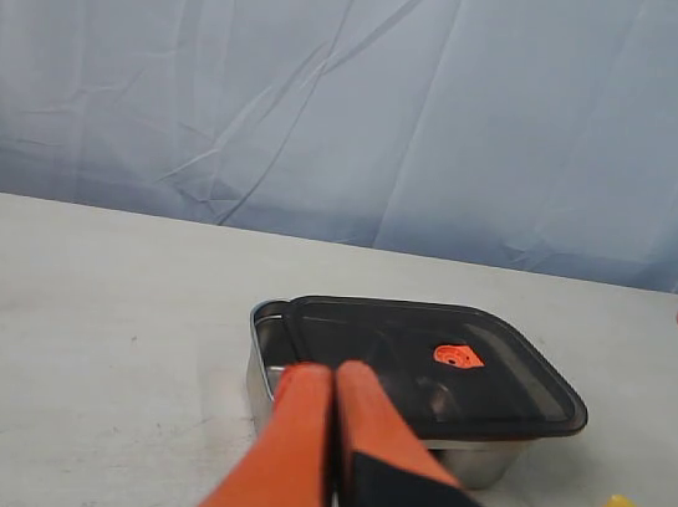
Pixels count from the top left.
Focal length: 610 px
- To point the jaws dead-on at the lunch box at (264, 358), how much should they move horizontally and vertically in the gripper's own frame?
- Go 4.6 centimetres to the left and 15.4 centimetres down.
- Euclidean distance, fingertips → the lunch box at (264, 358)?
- The gap is 32.2 centimetres.
